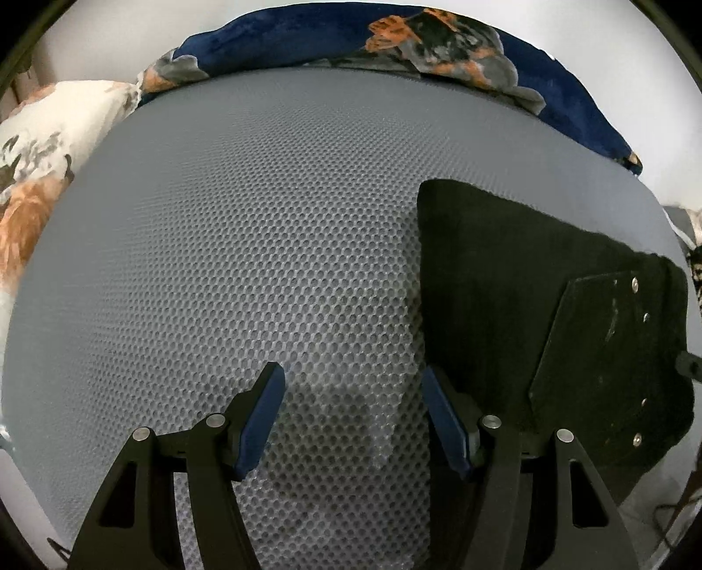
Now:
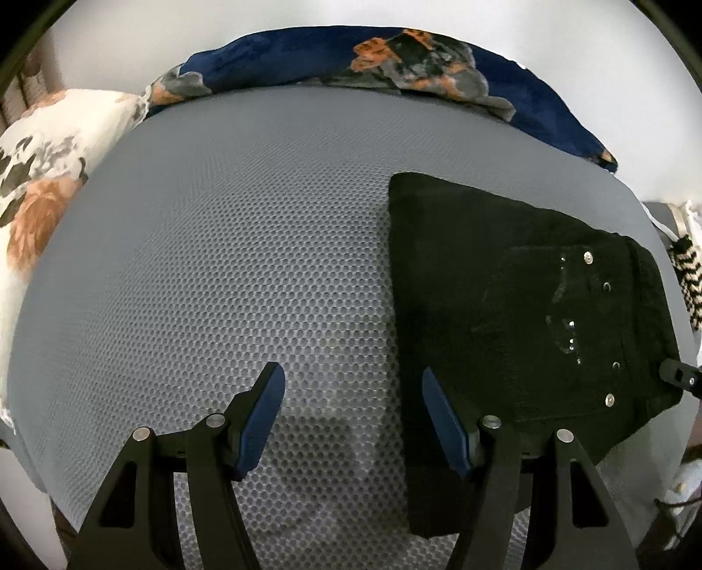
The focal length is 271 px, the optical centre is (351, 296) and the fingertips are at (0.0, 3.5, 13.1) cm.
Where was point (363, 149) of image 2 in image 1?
[382, 139]
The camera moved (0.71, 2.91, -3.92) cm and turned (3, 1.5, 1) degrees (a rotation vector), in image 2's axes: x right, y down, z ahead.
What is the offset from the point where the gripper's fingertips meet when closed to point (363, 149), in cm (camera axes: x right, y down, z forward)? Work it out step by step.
Same point in image 1: (382, 139)
Lens distortion: too large to triangulate
Depth by eye ≈ 26.1 cm
Right of the camera ≈ 1.3 cm
Down from the camera ≈ -15.8 cm
From the fingertips = (right, down, depth) − fingertips = (1.3, -15.8, 26.1) − (0.0, 3.5, 13.1) = (1.3, -19.3, 13.0) cm
Is that point where the fingertips would close? no
